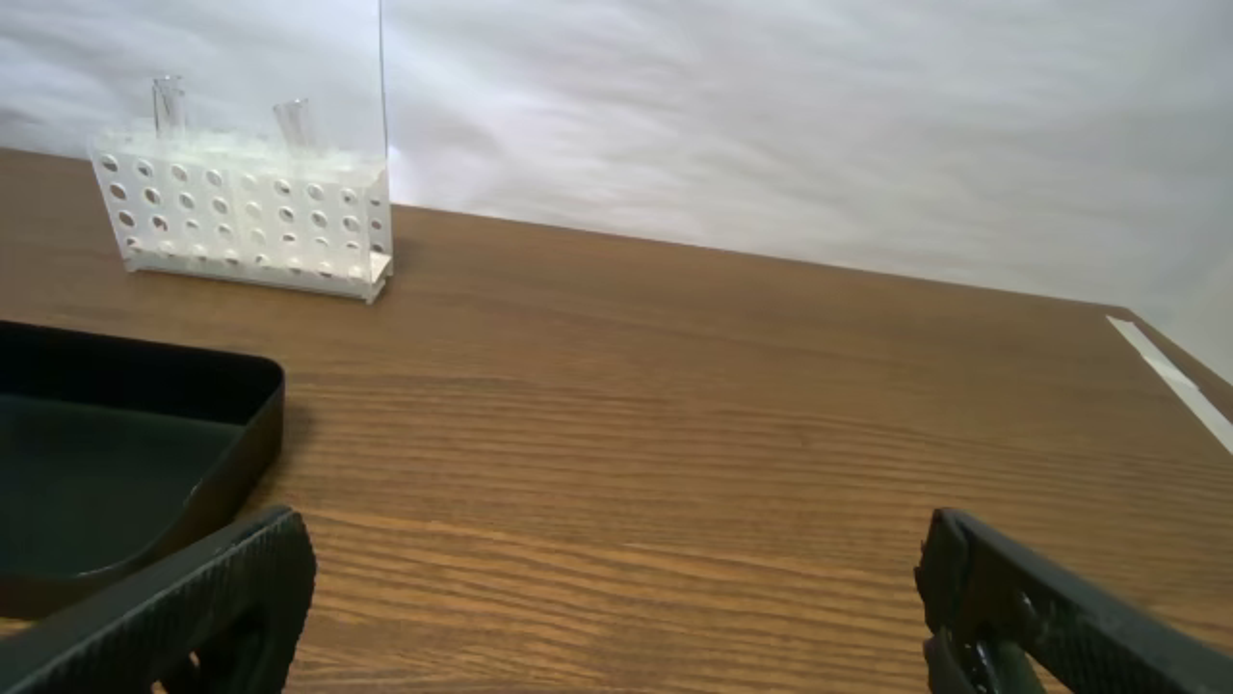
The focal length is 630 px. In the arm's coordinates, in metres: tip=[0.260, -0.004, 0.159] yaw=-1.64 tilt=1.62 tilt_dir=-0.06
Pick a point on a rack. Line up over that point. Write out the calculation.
Rack: pixel (245, 214)
Where the gripper would land: below the image
Offset right in the image ≈ -0.263 m
Offset up in the image ≈ 0.326 m
Image right, in the arm's axes = (cos(yaw), sin(yaw)) = (cos(-1.64), sin(-1.64)) = (-0.069, -0.998)
Image up, in the arm's axes = (-sin(yaw), cos(yaw)) = (0.998, -0.069)
Move = offset right × image right + offset up × image up = -0.263 × (-0.069, -0.998) + 0.326 × (0.998, -0.069) = (0.343, 0.240) m
Target = tip + move = (0.260, -0.004) + (0.343, 0.240) = (0.603, 0.236) m
Length of the move = √(0.343² + 0.240²) = 0.419 m
Already lined up (within 0.02 m)? 0.419 ≥ 0.02, so no
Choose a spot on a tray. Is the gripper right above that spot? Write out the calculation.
Tray: pixel (116, 463)
Where the gripper would land: below the image
Offset right in the image ≈ -0.233 m
Offset up in the image ≈ 0.144 m
Image right, in the arm's axes = (cos(yaw), sin(yaw)) = (cos(-1.64), sin(-1.64)) = (-0.069, -0.998)
Image up, in the arm's axes = (-sin(yaw), cos(yaw)) = (0.998, -0.069)
Move = offset right × image right + offset up × image up = -0.233 × (-0.069, -0.998) + 0.144 × (0.998, -0.069) = (0.160, 0.223) m
Target = tip + move = (0.260, -0.004) + (0.160, 0.223) = (0.420, 0.219) m
Length of the move = √(0.160² + 0.223²) = 0.274 m
Lined up (within 0.02 m)? 0.274 ≥ 0.02, so no
